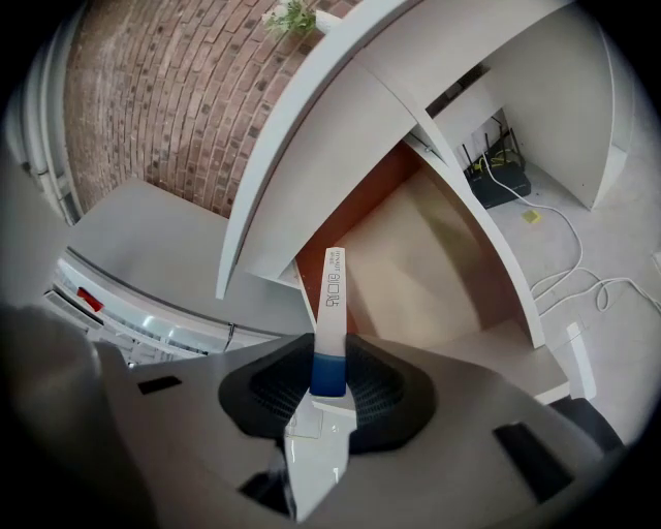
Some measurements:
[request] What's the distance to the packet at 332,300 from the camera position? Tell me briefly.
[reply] That's 12.0 centimeters.
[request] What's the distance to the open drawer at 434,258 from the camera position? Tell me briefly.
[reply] That's 21.7 centimeters.
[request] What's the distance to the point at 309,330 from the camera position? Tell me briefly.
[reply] That's 64.4 centimeters.
